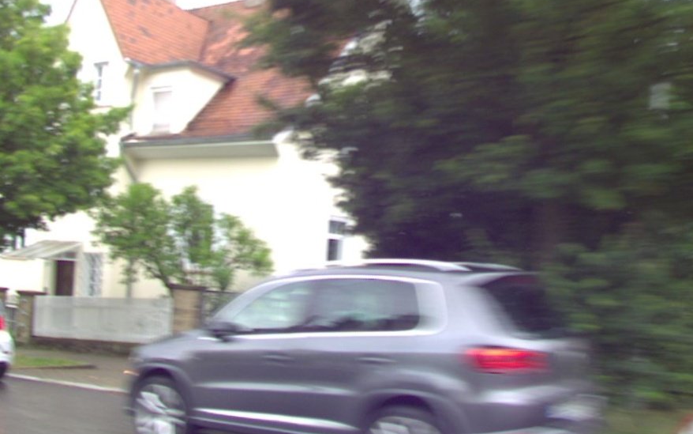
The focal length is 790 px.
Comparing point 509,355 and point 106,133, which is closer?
point 509,355

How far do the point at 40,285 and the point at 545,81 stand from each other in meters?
19.9

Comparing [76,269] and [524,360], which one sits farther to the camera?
[76,269]

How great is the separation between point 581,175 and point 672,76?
1.05m

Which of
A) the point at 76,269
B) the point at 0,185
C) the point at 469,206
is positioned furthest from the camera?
the point at 76,269

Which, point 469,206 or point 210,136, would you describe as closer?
point 469,206

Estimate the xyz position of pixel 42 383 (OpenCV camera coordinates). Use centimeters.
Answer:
(-474, 249, 1187)

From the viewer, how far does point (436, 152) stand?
322 inches

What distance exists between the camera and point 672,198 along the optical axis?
8195mm

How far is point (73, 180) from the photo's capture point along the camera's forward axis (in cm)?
1646

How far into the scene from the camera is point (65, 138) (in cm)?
1504

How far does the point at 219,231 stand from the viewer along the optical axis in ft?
64.3

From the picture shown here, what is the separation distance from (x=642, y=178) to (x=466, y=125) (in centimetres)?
164

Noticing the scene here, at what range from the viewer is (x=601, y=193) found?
7056 millimetres

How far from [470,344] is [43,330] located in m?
16.6

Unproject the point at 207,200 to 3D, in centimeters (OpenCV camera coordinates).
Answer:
(-356, -40, 1996)

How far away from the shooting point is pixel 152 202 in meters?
15.9

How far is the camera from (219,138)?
19319 mm

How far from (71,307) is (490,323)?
15.8 metres

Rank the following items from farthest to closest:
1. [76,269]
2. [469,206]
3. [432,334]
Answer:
[76,269]
[469,206]
[432,334]

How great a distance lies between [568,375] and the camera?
5228 mm

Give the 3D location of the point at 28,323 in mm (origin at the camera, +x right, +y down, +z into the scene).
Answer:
(-8067, 2618, 19458)

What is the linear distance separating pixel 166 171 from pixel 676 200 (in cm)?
1510
